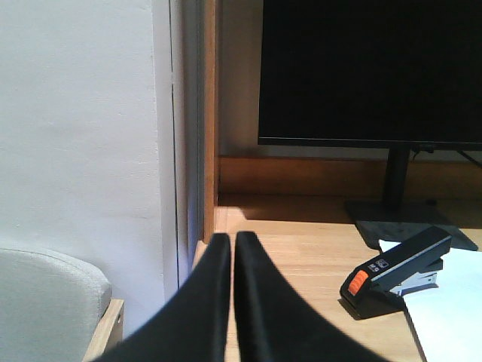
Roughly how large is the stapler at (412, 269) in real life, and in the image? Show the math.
Real span ≈ 14.5 cm
Edge pixels: (345, 306), (449, 249)
Span in the image = √((449 - 345)² + (306 - 249)²) = 119 px
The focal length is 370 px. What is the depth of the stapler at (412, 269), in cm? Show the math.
Depth = focal length · real span / span in the image = 370 · 14.5 / 119 = 45.1 cm
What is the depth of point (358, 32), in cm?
54.5
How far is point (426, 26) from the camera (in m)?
0.54
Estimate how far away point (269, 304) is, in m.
0.08
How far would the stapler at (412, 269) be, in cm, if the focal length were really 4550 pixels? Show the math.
Depth = focal length · real span / span in the image = 4550 · 14.5 / 119 = 554.4 cm
